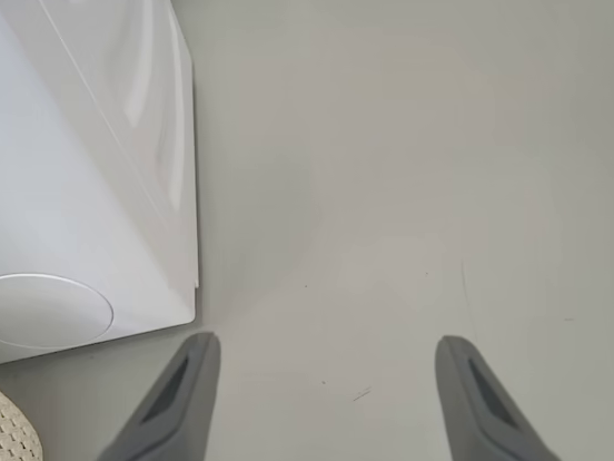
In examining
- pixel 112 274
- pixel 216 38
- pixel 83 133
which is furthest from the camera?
pixel 216 38

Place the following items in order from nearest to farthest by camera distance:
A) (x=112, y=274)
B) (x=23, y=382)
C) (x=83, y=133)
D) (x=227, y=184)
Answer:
1. (x=83, y=133)
2. (x=112, y=274)
3. (x=23, y=382)
4. (x=227, y=184)

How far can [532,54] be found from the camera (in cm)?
61.4

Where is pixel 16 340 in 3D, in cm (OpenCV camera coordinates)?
(-23.0, 8.7, 42.6)

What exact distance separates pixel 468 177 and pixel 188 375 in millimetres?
471

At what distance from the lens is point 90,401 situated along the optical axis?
0.435 metres

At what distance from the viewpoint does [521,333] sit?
40.9 centimetres

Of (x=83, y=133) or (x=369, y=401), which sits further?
(x=369, y=401)

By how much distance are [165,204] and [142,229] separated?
6.0 centimetres

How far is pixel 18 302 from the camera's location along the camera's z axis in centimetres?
39.0

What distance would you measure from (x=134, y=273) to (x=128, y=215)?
2.17 inches

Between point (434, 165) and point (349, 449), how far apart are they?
0.283 meters

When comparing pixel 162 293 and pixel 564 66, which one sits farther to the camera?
pixel 564 66

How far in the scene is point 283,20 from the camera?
0.749 metres

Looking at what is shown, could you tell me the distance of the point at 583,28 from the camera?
62.7cm

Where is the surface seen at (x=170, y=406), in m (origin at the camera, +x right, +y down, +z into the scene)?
(-0.020, 0.025, 0.078)

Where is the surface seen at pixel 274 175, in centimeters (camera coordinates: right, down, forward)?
(-3.4, -5.5, 56.3)

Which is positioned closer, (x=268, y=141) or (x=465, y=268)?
(x=465, y=268)

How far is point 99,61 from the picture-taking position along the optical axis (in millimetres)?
351

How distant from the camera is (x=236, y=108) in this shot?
644 mm

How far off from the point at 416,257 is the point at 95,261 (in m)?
0.257

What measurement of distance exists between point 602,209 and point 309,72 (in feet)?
1.182

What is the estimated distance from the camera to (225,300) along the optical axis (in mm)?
475
